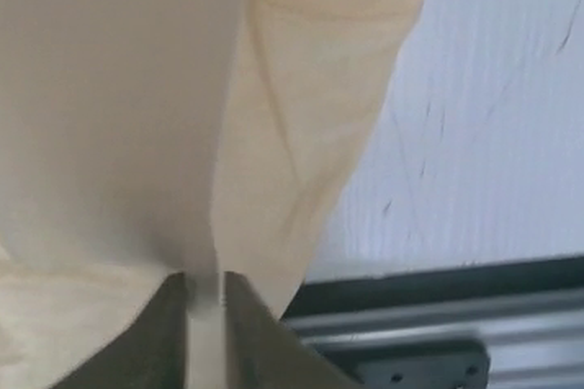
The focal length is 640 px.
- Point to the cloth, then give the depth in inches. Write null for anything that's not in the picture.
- x=46, y=54, 9.5 inches
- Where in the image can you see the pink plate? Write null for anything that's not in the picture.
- null
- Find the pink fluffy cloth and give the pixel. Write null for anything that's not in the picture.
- null
